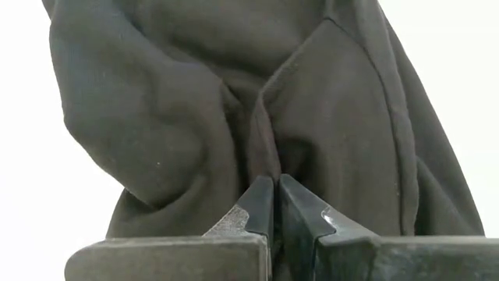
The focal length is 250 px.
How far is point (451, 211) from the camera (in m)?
0.13
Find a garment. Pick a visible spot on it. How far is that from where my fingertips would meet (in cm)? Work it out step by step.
Where the fingertips would meet: pixel (275, 186), depth ≈ 11.0 cm
Garment: pixel (224, 90), depth ≈ 12.4 cm
Ahead = object depth − fingertip depth = 12.4 − 11.0 = 1.4 cm
Right of the fingertips ≈ -2.4 cm
Down from the fingertips ≈ -4.4 cm
Total distance = √(ahead² + right² + down²) = √(1.4² + (-2.4)² + (-4.4)²) = 5.2 cm
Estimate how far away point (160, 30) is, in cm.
12.9
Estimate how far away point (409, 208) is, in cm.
12.0
